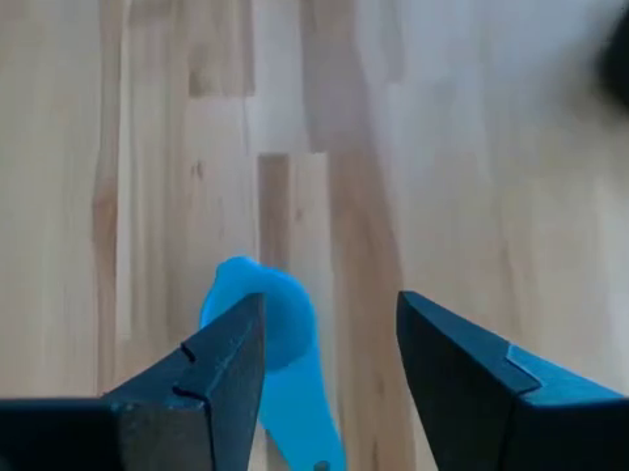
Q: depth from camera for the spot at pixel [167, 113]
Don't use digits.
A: twenty-seven centimetres
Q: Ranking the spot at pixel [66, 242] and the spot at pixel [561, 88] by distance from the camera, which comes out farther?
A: the spot at pixel [561, 88]
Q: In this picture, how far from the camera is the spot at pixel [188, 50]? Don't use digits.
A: twenty-eight centimetres
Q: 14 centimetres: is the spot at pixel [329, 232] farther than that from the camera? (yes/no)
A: yes
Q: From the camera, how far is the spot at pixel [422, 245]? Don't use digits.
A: twenty-seven centimetres
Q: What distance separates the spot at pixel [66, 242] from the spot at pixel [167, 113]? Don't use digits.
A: ten centimetres
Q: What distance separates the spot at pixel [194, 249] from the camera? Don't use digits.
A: twenty-six centimetres
